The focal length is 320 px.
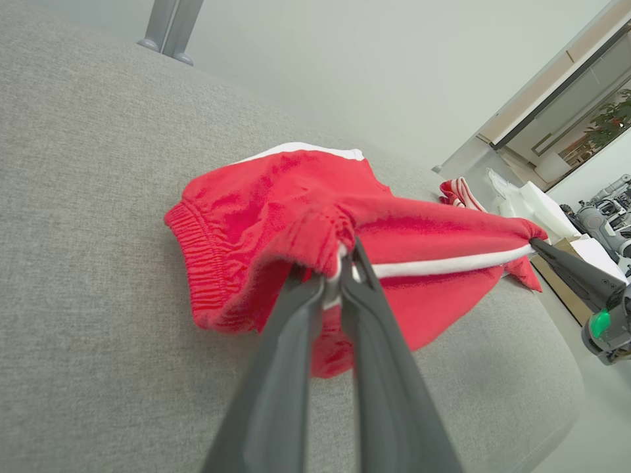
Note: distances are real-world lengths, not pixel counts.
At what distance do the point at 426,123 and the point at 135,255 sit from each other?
3.369 feet

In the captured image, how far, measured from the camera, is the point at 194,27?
610 mm

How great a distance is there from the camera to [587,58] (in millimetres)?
3383

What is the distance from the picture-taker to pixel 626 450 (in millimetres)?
1167

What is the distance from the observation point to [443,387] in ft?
0.898

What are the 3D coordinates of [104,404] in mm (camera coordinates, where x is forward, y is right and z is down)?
(143, -93, 74)

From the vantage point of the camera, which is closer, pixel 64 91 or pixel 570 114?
pixel 64 91

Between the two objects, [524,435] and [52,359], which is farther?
[524,435]

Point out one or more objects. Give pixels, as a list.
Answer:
- garment (269,198)

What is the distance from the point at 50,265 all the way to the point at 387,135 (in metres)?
0.981

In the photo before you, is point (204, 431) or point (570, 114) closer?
point (204, 431)

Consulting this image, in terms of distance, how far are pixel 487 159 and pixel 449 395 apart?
4.048 meters

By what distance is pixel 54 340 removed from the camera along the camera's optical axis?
144 millimetres

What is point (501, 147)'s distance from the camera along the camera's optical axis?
13.989 ft

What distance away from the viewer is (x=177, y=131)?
267mm

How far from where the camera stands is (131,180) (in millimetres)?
212

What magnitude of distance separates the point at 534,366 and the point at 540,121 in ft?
15.659

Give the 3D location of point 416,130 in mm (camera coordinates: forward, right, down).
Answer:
(1030, 331, -348)
